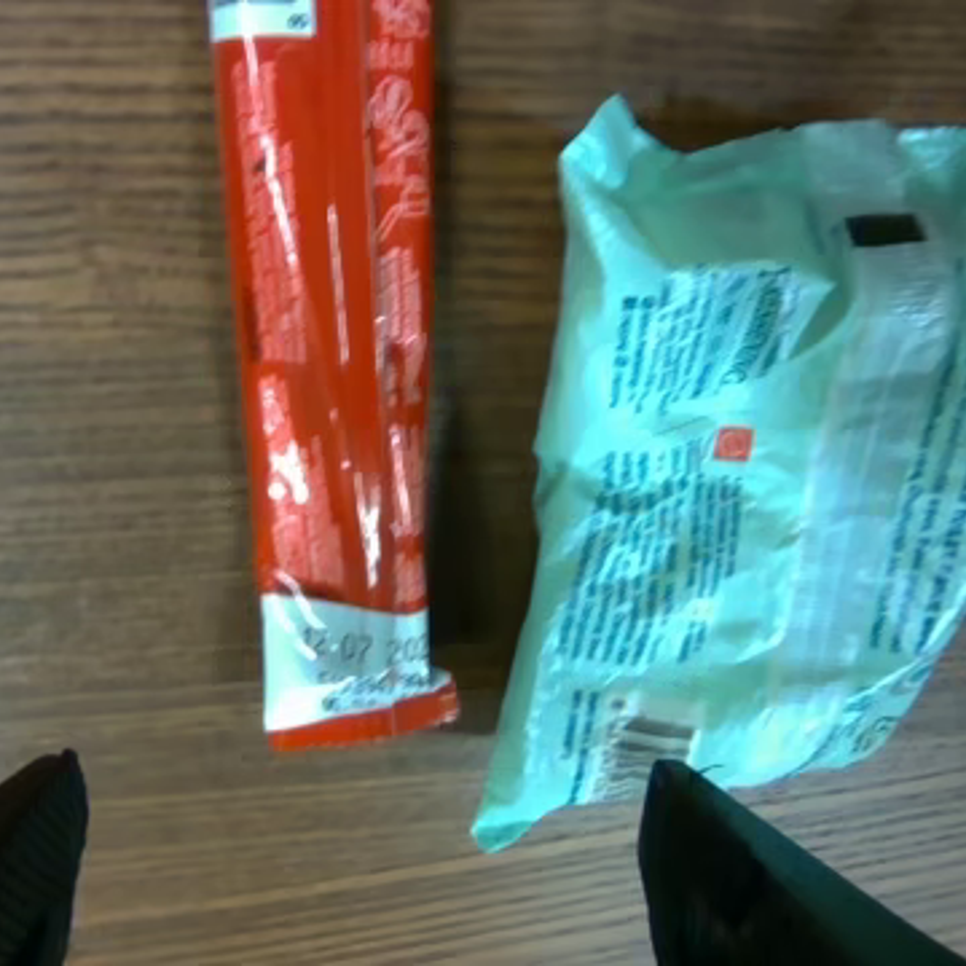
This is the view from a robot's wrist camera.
TCP advance needed to reach the pale blue-green packet near <803, 387> (centimeters):
4.6
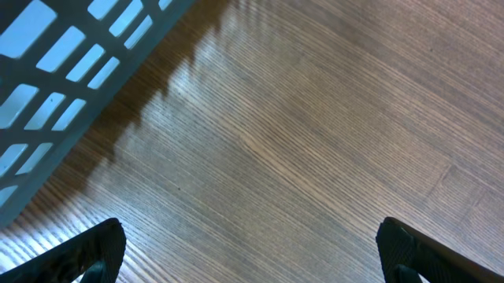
TCP advance needed to reach the grey basket near <77, 43> (centimeters):
7.8
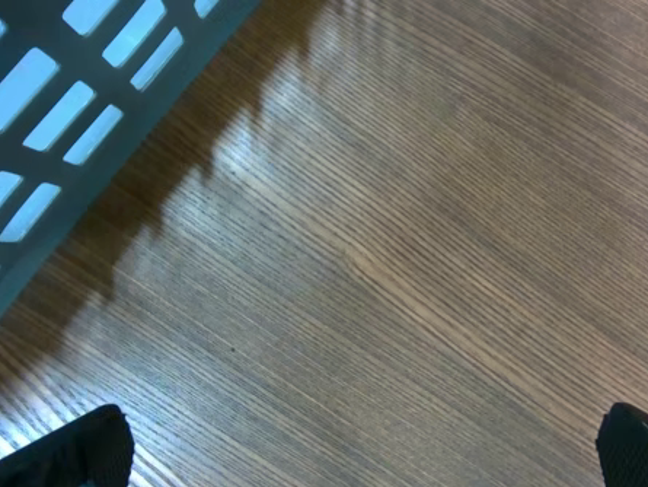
TCP advance needed to reach the grey basket near <44, 80> (centimeters):
7.5
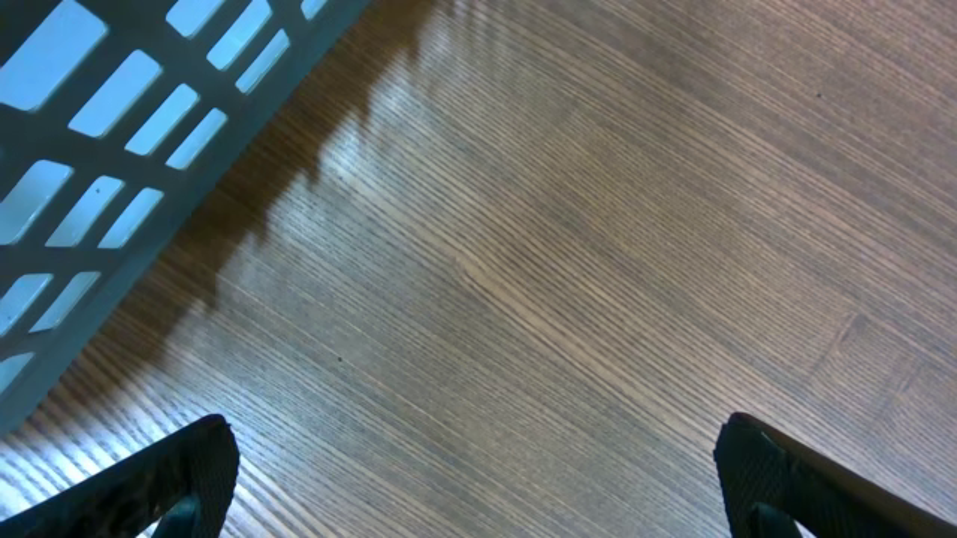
TCP advance needed to reach the grey basket near <147, 82> (centimeters):
7.9
